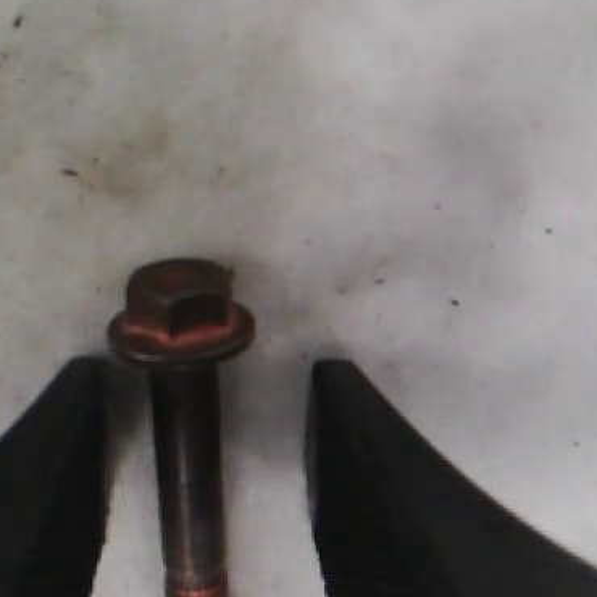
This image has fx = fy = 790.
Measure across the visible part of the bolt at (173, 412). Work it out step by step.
Physical size ≈ 4.4 cm
Edges: (161, 540), (188, 259)
Size in the image = √((188 - 161)² + (540 - 259)²) = 282 px
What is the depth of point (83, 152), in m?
0.115
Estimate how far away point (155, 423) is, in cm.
11.5
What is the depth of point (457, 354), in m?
0.123
